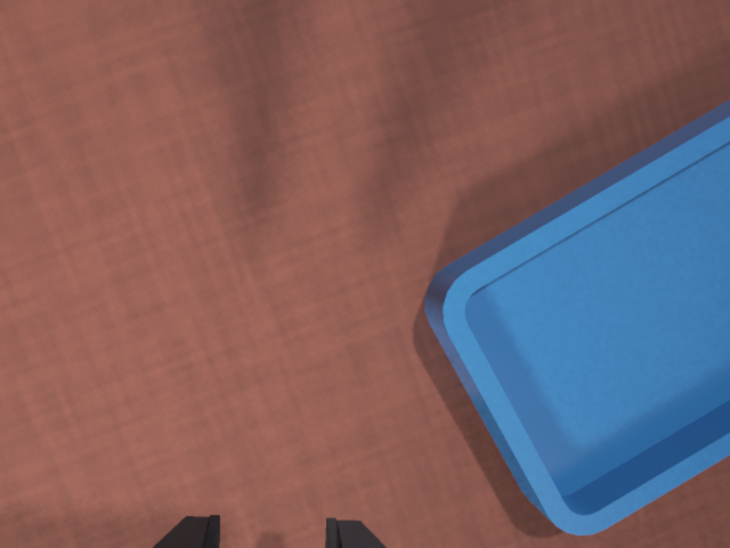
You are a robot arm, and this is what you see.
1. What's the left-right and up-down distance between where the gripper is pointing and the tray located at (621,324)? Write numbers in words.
Right eight centimetres, up two centimetres.
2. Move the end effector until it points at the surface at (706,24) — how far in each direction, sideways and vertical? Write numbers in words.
Right nine centimetres, up nine centimetres.
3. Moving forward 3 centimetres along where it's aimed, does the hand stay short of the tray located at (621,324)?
Yes.
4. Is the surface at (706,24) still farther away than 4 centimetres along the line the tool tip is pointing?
Yes.
